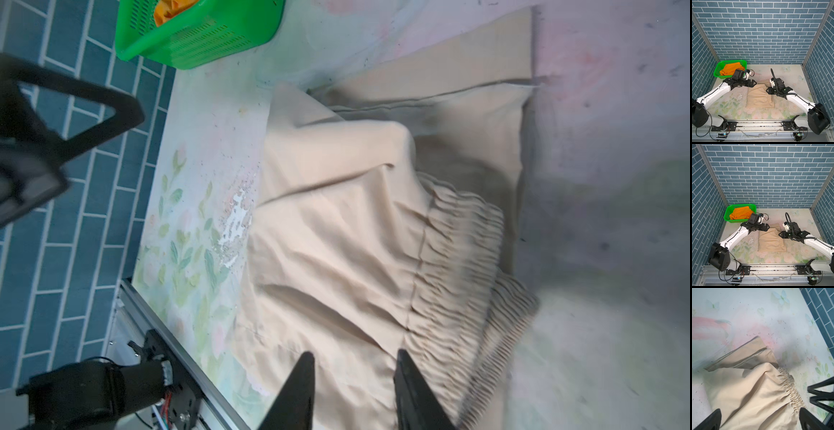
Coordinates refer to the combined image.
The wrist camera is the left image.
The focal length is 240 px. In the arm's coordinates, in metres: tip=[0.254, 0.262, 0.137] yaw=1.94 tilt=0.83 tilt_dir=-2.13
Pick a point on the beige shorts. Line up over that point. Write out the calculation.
Beige shorts: pixel (354, 222)
Spot straight below the gripper: (411, 325)
Offset right in the picture ≈ -0.036 m
Offset up in the picture ≈ 0.064 m
Picture right, in the arm's axes = (cos(yaw), sin(yaw)) = (cos(1.94), sin(1.94)) = (-0.361, 0.933)
Picture up, in the arm's axes = (-sin(yaw), cos(yaw)) = (-0.933, -0.361)
Move = offset right × picture right + offset up × picture up = -0.036 × (-0.361, 0.933) + 0.064 × (-0.933, -0.361) = (-0.047, -0.057) m
New position = tip + move = (0.254, 0.262) + (-0.047, -0.057) = (0.207, 0.205) m
Distance to move = √((-0.047)² + (-0.057)²) = 0.074 m
Lined up already (within 0.02 m)? 0.074 ≥ 0.02, so no
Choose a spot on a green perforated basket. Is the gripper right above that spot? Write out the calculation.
Green perforated basket: pixel (208, 40)
Spot straight below the gripper: (411, 325)
Offset right in the picture ≈ -0.281 m
Offset up in the picture ≈ 0.338 m
Picture right, in the arm's axes = (cos(yaw), sin(yaw)) = (cos(1.94), sin(1.94)) = (-0.361, 0.933)
Picture up, in the arm's axes = (-sin(yaw), cos(yaw)) = (-0.933, -0.361)
Move = offset right × picture right + offset up × picture up = -0.281 × (-0.361, 0.933) + 0.338 × (-0.933, -0.361) = (-0.214, -0.384) m
New position = tip + move = (0.254, 0.262) + (-0.214, -0.384) = (0.040, -0.122) m
Distance to move = √((-0.214)² + (-0.384)²) = 0.440 m
Lined up (within 0.02 m)? 0.440 ≥ 0.02, so no
